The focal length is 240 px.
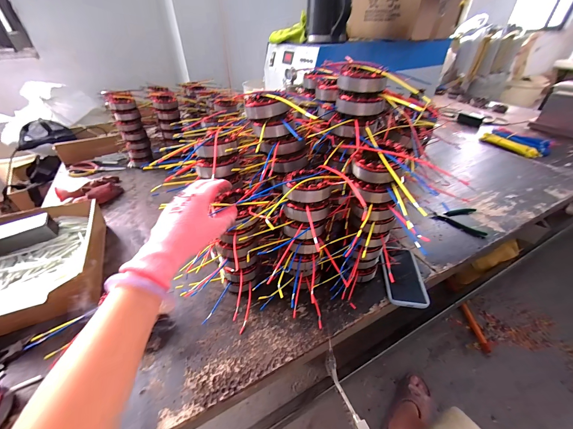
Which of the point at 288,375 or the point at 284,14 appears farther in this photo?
the point at 284,14

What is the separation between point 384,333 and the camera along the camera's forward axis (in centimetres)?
83.0

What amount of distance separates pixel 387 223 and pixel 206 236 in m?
0.326

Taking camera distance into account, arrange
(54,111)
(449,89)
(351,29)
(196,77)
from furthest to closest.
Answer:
(449,89)
(196,77)
(54,111)
(351,29)

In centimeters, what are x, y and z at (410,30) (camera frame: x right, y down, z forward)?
(42.0, -62.4, 82.7)

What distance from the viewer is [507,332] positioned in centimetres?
97.2

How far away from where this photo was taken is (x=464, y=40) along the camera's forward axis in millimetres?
2074

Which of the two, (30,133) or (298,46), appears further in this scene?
(30,133)

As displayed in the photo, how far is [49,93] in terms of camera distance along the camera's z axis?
45.22 inches

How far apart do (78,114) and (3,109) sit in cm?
53.4

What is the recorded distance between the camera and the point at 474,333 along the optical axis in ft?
3.205

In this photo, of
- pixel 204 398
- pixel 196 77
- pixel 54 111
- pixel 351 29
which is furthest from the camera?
pixel 196 77

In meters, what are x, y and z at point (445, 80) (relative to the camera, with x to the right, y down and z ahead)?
(1.361, -1.149, 2.096)

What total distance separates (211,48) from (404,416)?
71.20 inches

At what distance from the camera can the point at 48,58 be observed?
1394 millimetres

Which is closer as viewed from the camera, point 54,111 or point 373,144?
point 373,144

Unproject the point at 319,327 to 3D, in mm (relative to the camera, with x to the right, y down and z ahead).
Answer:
(65, 220, 475)

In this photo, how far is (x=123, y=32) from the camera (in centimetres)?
158.7

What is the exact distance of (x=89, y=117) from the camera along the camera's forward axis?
4.164 ft

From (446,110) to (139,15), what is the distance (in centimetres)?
209.0

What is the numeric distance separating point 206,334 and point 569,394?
1193mm

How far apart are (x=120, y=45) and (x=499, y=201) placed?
7.366ft

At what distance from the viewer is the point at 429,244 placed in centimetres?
63.4
